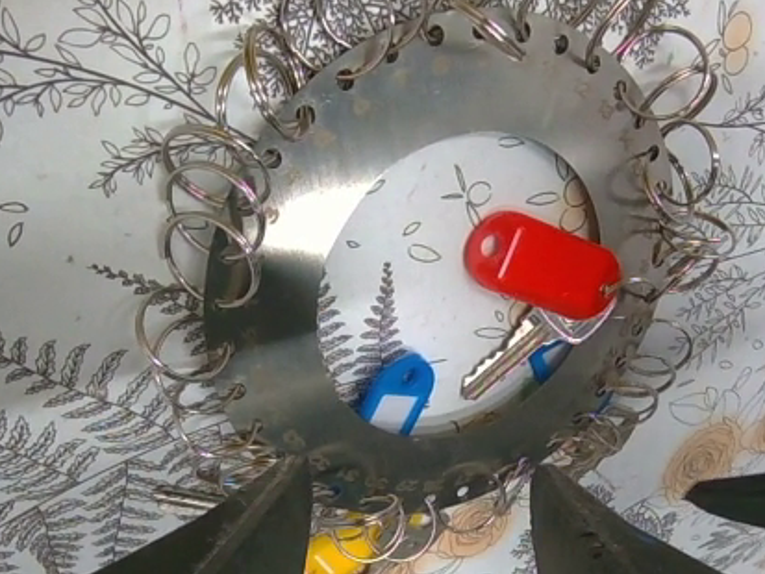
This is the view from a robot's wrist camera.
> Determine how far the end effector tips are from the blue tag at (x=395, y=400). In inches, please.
Roughly 2.3 inches.
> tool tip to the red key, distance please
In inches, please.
Roughly 3.0 inches.
